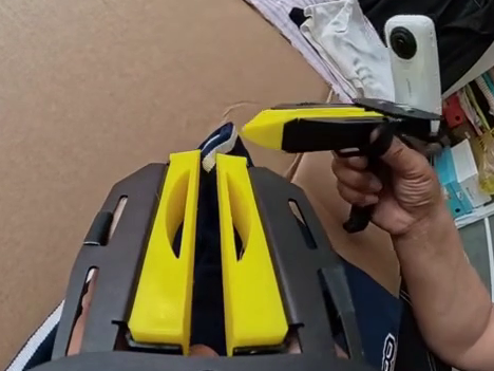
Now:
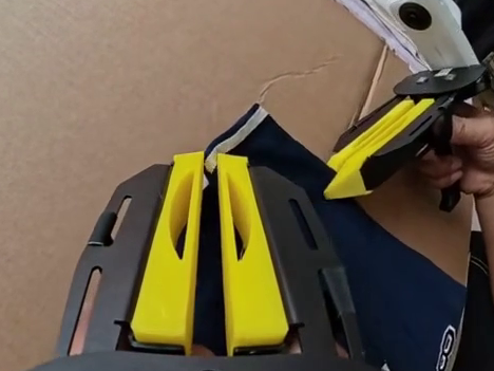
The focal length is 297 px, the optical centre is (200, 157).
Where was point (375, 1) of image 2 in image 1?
[325, 51]
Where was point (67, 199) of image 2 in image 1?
[39, 187]
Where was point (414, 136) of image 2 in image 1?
moved
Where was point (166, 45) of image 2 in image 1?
[143, 60]
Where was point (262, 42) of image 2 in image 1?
[227, 72]
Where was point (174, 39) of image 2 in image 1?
[151, 56]
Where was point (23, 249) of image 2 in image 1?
out of view
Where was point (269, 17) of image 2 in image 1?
[235, 51]
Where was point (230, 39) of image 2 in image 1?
[200, 64]
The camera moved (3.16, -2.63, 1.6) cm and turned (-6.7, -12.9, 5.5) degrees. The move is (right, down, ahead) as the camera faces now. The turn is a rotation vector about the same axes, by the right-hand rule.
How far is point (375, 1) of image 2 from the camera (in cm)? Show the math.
Same point in image 1: (325, 51)
Lens distortion: too large to triangulate
Depth: about 48.0 cm
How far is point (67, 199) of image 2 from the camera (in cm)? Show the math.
Same point in image 1: (39, 187)
Lens distortion: too large to triangulate
Depth: about 21.9 cm
